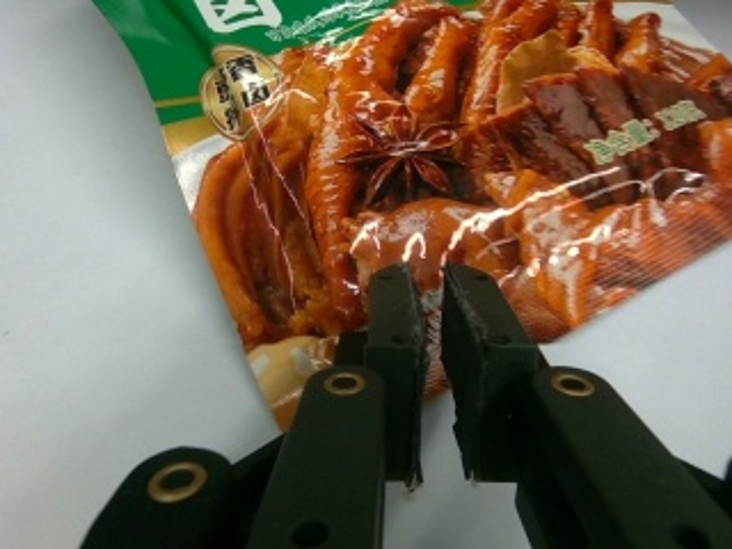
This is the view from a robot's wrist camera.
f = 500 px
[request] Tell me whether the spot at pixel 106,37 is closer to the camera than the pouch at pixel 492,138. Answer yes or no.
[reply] no
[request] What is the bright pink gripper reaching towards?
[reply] The gripper is black, not pink; it's reaching towards a food packet.
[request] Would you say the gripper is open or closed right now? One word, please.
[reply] Open
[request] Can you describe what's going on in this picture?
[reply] A black two-fingered gripper reaches over a shiny food packet lying on a plain, pale surface. The packet has a green section at the top and a picture of glossy reddish-brown braised food with a star anise. Some Chinese characters are printed on it.
